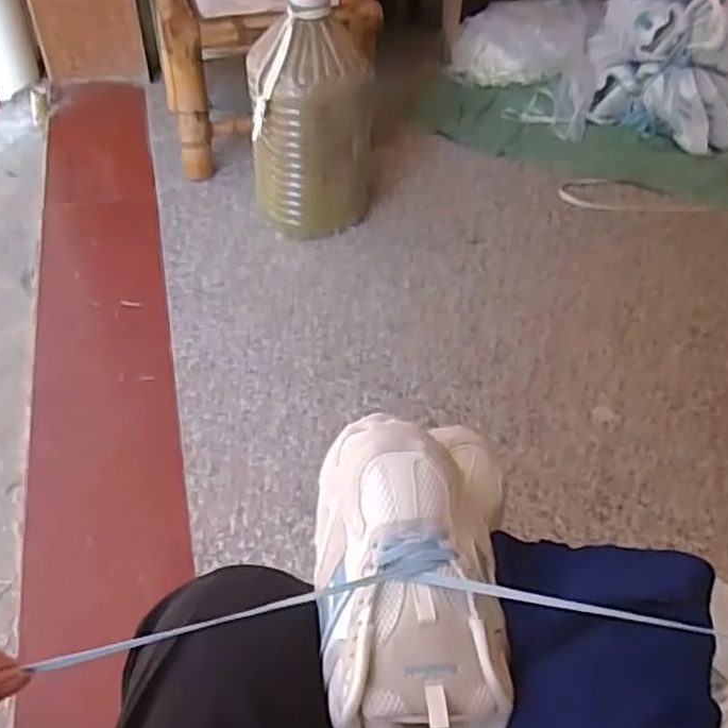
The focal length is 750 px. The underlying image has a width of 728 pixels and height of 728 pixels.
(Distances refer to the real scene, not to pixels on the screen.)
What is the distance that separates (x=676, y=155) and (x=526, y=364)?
65.9 cm

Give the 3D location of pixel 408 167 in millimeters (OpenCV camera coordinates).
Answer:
(91, -403, 1550)

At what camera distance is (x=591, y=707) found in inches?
16.53

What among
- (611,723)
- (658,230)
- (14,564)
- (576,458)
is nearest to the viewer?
(611,723)

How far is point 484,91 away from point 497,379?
76.3cm

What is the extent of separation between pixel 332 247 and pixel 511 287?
0.321 meters

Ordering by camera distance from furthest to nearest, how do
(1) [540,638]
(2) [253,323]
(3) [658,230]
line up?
(3) [658,230] > (2) [253,323] > (1) [540,638]

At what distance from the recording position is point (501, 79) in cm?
167.0

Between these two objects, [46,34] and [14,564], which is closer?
[14,564]

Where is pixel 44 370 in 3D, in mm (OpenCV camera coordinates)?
(-481, 10, 1103)

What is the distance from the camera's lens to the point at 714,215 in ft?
4.676

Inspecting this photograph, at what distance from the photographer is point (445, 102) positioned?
1.592 metres

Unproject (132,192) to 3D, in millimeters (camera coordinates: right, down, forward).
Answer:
(-436, -321, 1398)

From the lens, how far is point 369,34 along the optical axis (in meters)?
1.334

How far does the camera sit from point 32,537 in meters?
0.937

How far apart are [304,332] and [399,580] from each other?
2.544 feet

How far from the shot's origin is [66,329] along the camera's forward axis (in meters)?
1.151

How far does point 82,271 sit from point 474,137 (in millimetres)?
831

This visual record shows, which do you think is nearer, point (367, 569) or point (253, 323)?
point (367, 569)

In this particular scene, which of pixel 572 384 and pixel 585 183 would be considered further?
pixel 585 183

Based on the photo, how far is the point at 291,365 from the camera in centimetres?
115.5

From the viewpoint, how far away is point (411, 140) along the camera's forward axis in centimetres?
157.2

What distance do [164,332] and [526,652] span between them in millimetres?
867
